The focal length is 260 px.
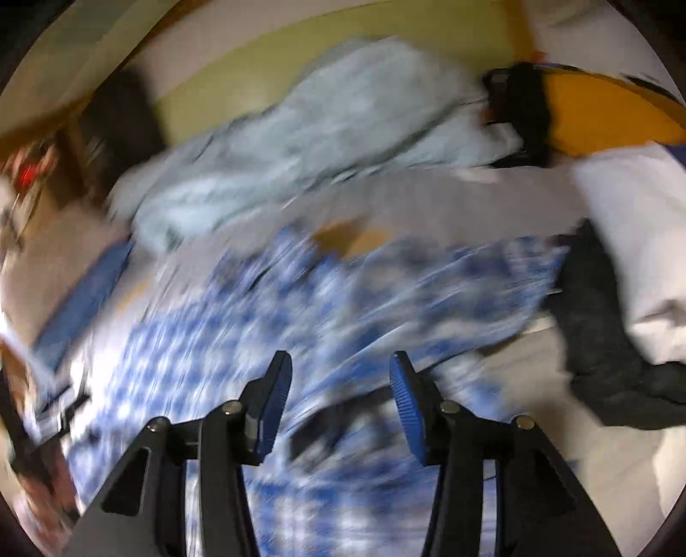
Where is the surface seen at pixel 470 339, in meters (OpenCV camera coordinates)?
(0.102, 0.039, 0.186)

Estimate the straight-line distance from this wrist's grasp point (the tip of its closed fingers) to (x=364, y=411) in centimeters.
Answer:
8.3

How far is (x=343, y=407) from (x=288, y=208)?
482mm

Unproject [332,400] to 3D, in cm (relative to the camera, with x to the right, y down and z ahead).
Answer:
(-0.5, 8.2, 18.6)

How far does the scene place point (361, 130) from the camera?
473 millimetres

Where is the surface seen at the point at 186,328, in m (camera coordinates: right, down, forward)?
(-0.243, 0.061, 0.365)

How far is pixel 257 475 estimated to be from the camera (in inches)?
6.83

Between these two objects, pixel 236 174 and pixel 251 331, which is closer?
pixel 251 331

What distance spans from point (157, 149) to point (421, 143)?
1.066 m

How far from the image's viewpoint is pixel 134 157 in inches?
31.45

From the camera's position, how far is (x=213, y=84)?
68.2cm

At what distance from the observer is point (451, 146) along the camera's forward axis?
0.458m

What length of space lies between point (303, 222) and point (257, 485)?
0.443 metres

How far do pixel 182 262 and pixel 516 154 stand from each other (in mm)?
834

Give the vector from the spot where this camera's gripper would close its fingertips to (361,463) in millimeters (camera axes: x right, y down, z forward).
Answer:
(14, 86, 29)

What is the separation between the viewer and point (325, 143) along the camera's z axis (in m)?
0.500

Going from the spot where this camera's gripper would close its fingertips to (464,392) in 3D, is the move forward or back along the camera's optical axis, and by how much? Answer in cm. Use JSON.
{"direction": "forward", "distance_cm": 3.1}

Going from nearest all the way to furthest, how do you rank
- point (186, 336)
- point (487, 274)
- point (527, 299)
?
1. point (527, 299)
2. point (487, 274)
3. point (186, 336)

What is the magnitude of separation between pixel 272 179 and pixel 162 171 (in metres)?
0.451

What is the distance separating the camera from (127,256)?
0.776 meters

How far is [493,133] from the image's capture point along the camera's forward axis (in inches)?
17.20

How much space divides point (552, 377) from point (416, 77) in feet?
1.864

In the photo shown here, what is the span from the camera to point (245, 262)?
438 mm

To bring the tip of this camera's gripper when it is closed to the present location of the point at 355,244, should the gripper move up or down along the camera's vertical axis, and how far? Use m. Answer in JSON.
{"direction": "up", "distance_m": 0.105}

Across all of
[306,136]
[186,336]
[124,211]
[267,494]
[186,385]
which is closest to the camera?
[267,494]

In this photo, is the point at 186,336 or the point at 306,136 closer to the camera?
the point at 186,336
